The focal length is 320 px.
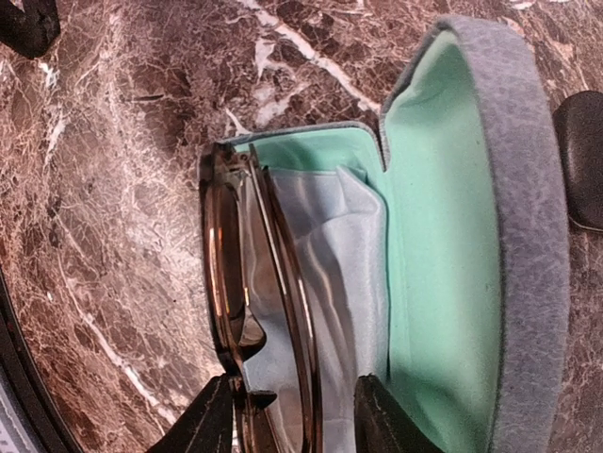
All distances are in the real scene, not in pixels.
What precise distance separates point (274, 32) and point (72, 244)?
145 millimetres

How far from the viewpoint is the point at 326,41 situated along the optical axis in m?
0.13

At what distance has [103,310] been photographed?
13.9 centimetres

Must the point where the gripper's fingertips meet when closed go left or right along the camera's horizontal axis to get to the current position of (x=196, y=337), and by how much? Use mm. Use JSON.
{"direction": "left", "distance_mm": 43}

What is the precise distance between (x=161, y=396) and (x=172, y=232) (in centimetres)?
8.2

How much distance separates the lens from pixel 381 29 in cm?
12.6

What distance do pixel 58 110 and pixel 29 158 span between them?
0.03 meters

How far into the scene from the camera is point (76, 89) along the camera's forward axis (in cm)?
14.2

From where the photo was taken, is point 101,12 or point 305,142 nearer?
point 305,142

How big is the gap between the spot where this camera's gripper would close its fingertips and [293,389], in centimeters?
1.9

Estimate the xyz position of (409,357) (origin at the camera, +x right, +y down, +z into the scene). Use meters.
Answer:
(0.040, 0.045, 0.101)

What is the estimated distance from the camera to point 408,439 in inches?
2.29

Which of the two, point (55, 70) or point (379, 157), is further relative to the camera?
point (55, 70)

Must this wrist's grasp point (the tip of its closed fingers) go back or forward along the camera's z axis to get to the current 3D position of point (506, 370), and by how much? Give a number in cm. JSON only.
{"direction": "back", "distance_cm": 5.2}

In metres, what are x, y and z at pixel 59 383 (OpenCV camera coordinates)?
(-0.139, 0.093, 0.143)

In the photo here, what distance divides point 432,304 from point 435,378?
25 mm

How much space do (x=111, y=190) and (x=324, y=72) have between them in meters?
0.11

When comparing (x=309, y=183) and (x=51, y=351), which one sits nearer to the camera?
(x=309, y=183)

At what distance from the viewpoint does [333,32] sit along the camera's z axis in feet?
0.42

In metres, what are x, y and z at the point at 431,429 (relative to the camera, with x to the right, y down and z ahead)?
(0.046, 0.068, 0.087)

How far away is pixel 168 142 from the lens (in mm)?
135

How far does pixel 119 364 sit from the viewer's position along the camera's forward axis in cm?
13.8

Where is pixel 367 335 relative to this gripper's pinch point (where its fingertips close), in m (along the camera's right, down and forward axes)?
(0.026, -0.014, 0.013)

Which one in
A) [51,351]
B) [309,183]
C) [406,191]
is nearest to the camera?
[406,191]

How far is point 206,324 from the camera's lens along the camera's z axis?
0.13m

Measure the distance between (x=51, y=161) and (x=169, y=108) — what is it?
8.0cm

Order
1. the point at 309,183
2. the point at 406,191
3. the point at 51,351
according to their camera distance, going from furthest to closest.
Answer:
the point at 51,351, the point at 309,183, the point at 406,191
